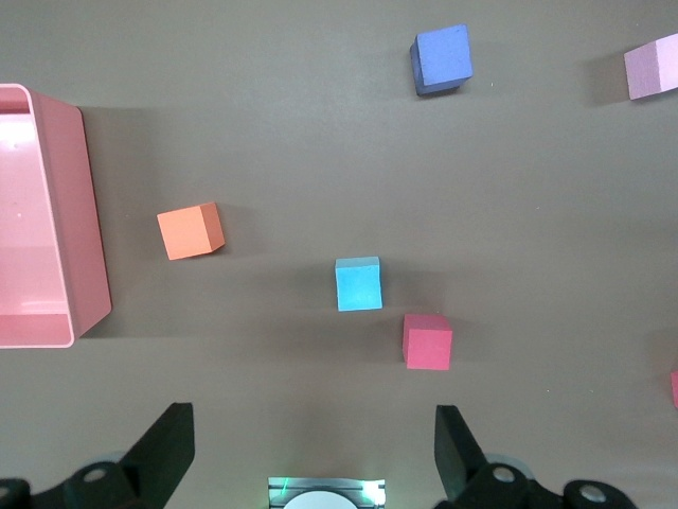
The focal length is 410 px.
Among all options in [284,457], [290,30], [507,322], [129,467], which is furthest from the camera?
[284,457]

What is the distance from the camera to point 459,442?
12.2cm

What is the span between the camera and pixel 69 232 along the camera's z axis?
1.708 ft

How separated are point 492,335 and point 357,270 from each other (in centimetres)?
24.2

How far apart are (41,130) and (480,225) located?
1.859 feet

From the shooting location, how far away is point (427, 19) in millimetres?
527

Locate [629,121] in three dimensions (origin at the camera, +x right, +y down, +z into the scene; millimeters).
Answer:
(386, -185, 546)

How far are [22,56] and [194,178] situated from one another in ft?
0.899

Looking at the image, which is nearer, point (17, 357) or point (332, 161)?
point (332, 161)

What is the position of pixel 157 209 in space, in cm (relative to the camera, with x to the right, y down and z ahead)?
(-26.7, -7.2, 58.9)

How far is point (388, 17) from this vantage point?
0.527m

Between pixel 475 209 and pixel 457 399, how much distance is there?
296mm

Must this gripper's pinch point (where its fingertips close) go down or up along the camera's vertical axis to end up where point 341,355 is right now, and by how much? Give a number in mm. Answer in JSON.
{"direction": "down", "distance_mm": 86}

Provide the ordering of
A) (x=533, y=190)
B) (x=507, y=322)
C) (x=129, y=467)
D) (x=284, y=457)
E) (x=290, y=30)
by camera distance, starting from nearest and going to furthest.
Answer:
(x=129, y=467) < (x=290, y=30) < (x=533, y=190) < (x=507, y=322) < (x=284, y=457)

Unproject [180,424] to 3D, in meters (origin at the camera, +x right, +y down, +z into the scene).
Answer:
(-0.055, 0.056, 0.138)

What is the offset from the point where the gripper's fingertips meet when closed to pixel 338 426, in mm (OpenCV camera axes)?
(4, 206, 492)

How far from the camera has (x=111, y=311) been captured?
625mm

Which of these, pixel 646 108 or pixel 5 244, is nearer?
pixel 646 108

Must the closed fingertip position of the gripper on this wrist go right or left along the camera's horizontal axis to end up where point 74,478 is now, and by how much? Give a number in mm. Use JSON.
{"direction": "left", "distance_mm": 58}

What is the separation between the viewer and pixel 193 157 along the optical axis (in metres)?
0.573

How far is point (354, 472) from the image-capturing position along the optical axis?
2.212 ft

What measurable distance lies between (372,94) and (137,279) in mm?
433

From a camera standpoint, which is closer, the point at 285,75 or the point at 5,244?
the point at 285,75

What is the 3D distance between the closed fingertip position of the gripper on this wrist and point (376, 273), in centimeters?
37.9

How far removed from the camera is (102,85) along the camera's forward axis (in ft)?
1.821

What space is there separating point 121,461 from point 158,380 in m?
0.598

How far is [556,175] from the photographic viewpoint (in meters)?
0.564
